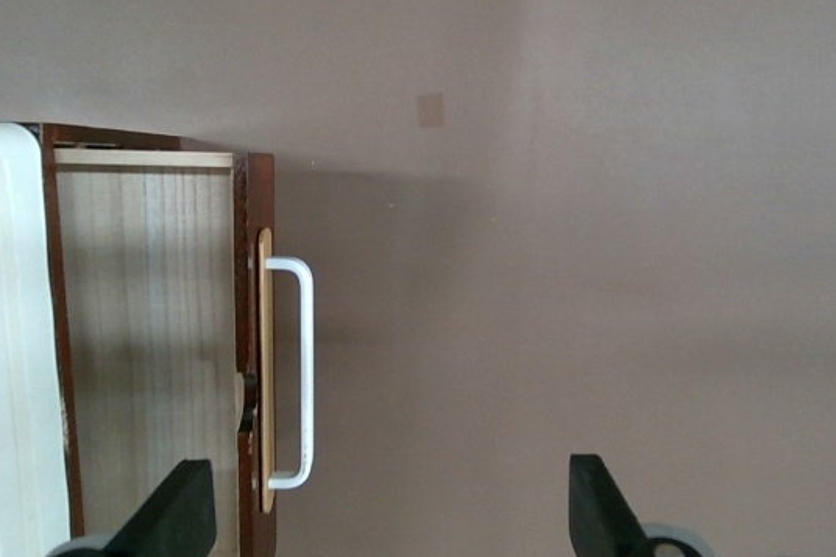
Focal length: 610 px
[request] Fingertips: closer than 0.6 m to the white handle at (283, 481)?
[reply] Yes
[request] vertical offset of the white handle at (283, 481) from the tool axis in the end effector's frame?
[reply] 0.162 m down
